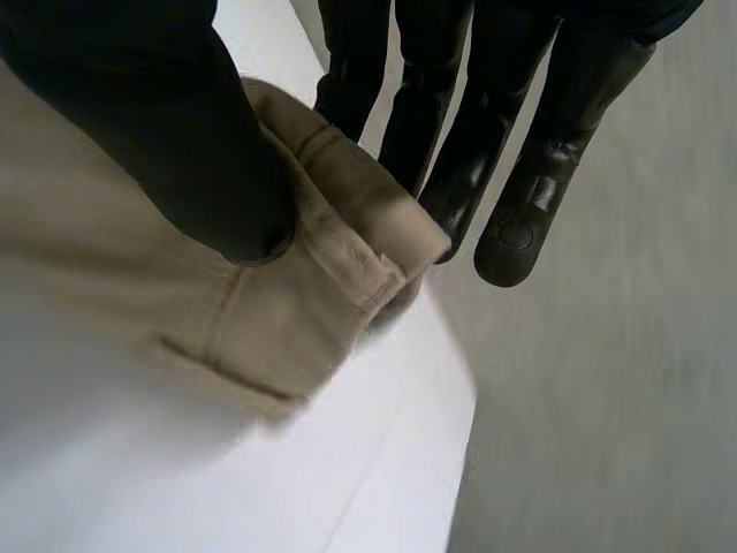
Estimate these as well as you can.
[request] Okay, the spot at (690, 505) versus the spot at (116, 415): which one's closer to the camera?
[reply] spot at (116, 415)
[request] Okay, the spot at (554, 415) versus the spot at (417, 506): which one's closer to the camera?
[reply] spot at (417, 506)
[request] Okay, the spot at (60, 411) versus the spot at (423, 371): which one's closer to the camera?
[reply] spot at (60, 411)
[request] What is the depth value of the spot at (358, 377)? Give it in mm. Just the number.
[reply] 414
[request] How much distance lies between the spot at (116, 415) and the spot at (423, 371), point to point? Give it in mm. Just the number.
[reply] 399
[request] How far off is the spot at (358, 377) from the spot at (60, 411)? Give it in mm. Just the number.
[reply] 258
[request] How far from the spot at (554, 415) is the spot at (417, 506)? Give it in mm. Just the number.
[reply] 321
